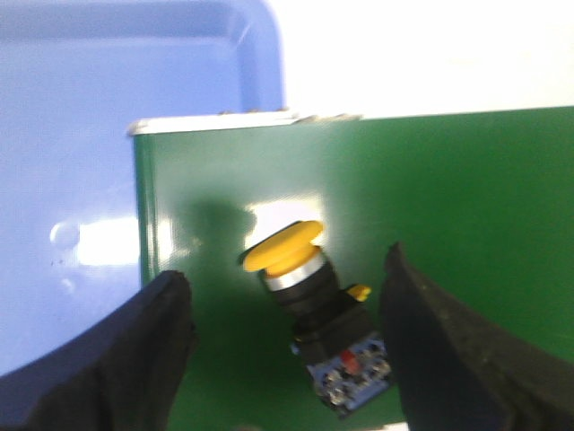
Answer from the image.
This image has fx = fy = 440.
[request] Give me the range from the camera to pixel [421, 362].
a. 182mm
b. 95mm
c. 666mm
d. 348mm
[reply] b
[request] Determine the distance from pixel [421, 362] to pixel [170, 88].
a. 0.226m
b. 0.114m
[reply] a
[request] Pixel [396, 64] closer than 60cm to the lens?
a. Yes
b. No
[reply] a
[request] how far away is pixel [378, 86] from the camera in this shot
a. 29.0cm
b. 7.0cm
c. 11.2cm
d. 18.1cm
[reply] a
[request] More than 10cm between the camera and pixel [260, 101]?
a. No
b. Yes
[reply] b
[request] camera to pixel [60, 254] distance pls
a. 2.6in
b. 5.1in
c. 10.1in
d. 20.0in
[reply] c
